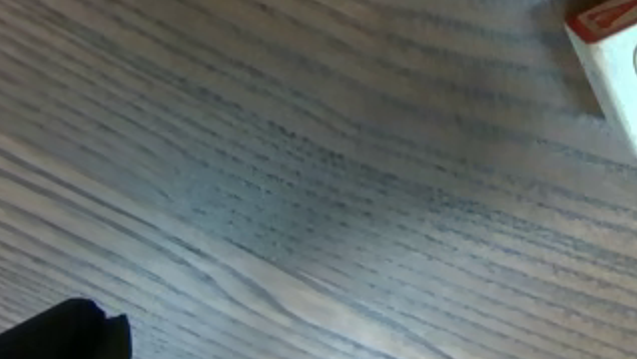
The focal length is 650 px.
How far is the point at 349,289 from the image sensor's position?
0.199 meters

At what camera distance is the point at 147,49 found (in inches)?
7.01

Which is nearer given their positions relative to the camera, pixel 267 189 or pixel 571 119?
pixel 571 119

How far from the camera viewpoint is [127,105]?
18.6cm

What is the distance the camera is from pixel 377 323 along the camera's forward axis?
0.663ft

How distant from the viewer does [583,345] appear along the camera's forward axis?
194 millimetres

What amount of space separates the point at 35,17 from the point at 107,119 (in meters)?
0.032

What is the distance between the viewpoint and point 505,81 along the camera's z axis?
0.165 meters

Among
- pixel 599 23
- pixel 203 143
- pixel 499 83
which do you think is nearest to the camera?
pixel 599 23

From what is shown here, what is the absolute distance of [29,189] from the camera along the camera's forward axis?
0.660 feet

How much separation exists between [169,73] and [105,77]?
0.057 ft

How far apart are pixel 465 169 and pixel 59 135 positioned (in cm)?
11.3

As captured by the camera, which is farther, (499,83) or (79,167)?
(79,167)

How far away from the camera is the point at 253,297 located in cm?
20.5

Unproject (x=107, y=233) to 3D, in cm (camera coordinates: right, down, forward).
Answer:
(-6.0, 1.5, 20.3)

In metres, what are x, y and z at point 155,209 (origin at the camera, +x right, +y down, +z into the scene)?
(-0.045, 0.008, 0.198)

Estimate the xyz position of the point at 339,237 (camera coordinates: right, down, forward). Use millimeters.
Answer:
(7, 16, 192)

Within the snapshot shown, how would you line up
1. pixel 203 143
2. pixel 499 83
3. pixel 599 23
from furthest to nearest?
1. pixel 203 143
2. pixel 499 83
3. pixel 599 23

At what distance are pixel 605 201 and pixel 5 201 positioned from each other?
6.74 inches

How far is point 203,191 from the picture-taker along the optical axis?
0.193 meters

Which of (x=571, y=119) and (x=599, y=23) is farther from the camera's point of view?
(x=571, y=119)

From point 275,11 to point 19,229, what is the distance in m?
0.102

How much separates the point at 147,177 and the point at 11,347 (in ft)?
0.352
